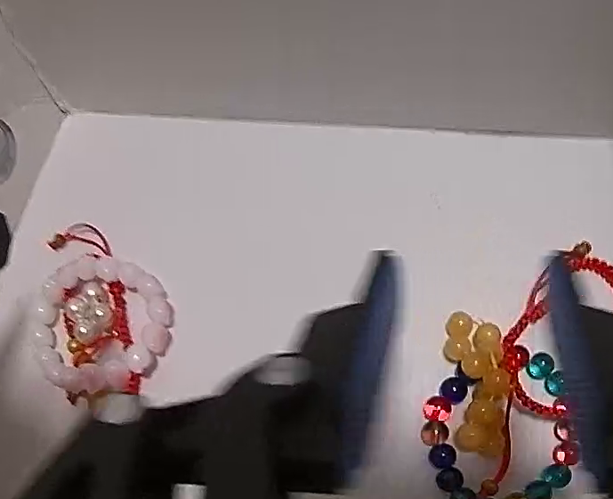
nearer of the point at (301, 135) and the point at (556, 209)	the point at (556, 209)
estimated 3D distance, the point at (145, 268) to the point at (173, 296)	21 mm
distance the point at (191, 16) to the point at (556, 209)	180 mm
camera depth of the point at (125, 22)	230 mm
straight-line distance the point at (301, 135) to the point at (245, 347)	106 mm
